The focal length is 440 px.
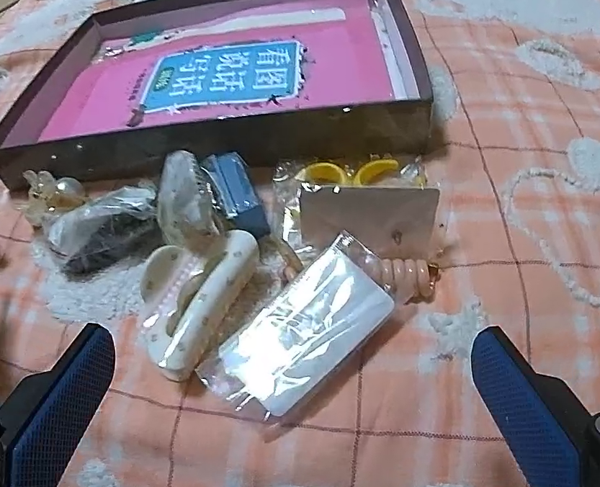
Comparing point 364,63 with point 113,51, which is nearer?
point 364,63

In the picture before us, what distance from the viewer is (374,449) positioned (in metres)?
0.164

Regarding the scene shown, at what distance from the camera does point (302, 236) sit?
0.211 m

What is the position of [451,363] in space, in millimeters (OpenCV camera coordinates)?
(64, 52, 176)

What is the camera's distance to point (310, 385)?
0.172m

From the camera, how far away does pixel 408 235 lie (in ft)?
0.664

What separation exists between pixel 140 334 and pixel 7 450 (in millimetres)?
145

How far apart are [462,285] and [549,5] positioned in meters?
0.362

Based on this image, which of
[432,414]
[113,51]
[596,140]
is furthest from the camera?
[113,51]

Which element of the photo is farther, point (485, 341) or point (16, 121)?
point (16, 121)

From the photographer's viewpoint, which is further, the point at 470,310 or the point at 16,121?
the point at 16,121

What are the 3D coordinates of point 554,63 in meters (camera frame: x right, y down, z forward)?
(0.206, -0.140, 0.291)

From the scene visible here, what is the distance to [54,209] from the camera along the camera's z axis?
0.241 m

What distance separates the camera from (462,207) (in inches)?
8.77

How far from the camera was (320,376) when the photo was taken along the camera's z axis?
6.81 inches

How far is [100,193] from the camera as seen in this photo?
26.4 cm

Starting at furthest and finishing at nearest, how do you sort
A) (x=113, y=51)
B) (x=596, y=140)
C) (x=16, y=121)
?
(x=113, y=51), (x=16, y=121), (x=596, y=140)

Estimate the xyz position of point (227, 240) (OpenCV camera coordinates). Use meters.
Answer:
(-0.034, -0.001, 0.207)

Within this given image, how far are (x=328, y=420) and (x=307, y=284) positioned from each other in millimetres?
59

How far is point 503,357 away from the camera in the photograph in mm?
99

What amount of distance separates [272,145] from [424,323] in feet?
0.416

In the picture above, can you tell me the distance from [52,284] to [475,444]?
23.4 cm

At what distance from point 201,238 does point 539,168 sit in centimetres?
19.2
